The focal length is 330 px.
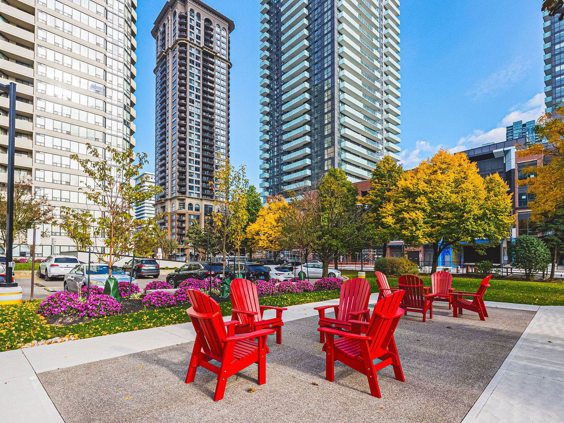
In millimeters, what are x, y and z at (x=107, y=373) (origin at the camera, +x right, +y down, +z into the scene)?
(-2421, 2253, 4542)

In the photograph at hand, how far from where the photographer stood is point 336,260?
29.3 meters

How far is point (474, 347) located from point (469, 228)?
20.7 metres

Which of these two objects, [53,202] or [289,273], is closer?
[289,273]

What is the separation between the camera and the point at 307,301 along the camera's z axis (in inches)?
462

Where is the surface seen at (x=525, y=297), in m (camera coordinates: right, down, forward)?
(9.37, 3.33, 13.06)

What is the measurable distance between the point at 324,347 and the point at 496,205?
2675 cm

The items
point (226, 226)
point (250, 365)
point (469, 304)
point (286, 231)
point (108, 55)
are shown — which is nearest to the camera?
point (250, 365)

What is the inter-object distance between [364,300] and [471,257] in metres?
56.1

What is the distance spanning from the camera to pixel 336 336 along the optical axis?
6.80m

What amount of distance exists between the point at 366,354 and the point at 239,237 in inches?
430

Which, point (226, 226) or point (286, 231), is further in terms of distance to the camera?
point (286, 231)

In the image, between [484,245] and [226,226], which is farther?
[484,245]

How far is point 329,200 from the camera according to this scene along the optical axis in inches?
749

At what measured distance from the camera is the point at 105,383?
4.20m

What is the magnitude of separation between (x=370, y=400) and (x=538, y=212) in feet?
56.3

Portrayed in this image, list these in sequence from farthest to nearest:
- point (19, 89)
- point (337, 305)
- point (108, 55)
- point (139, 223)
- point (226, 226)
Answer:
point (108, 55), point (19, 89), point (226, 226), point (139, 223), point (337, 305)

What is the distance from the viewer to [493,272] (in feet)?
82.1

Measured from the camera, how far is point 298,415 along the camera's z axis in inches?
135

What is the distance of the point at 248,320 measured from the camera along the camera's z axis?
580 centimetres

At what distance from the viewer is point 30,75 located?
4554 cm

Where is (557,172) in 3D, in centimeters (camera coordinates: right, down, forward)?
(1207, -170, 1490)

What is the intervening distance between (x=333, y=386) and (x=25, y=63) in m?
61.2
